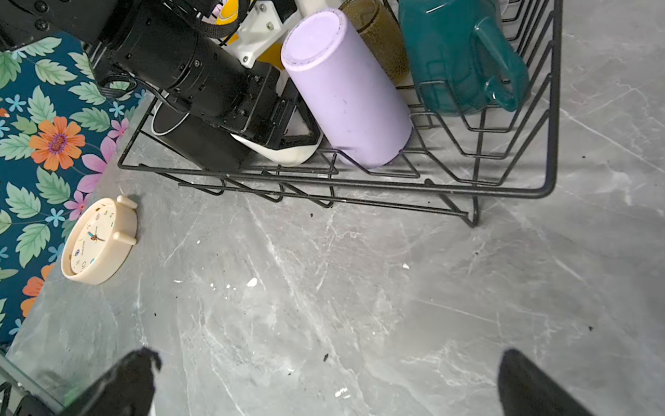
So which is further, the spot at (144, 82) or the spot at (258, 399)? Of the spot at (144, 82) and the spot at (258, 399), the more distant from the viewpoint is the spot at (258, 399).
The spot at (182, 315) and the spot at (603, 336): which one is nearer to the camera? Out of the spot at (182, 315) and the spot at (603, 336), closest to the camera is the spot at (603, 336).
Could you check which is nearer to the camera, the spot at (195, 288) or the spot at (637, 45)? For the spot at (195, 288) versus the spot at (637, 45), closer to the camera is the spot at (637, 45).
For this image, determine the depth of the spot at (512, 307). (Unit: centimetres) From the viewpoint of this photo, the spot at (512, 307) is 27.8 cm away.
